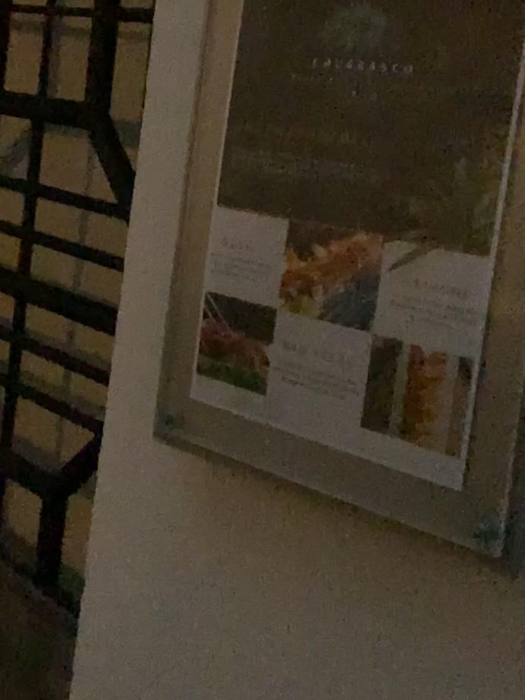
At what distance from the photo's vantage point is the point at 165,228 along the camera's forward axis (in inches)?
47.5

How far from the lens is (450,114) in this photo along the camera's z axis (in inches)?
38.2

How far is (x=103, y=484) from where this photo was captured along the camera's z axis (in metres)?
1.31

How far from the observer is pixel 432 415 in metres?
1.00

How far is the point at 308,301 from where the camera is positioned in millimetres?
1071

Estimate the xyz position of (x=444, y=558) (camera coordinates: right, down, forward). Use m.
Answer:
(0.15, 0.18, 1.06)

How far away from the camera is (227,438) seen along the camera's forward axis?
1144 mm

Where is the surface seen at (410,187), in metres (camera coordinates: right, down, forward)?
(0.12, -0.13, 1.00)

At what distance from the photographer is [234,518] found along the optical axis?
1208 millimetres

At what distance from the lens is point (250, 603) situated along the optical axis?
1.20 meters

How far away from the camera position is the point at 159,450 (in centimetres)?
125
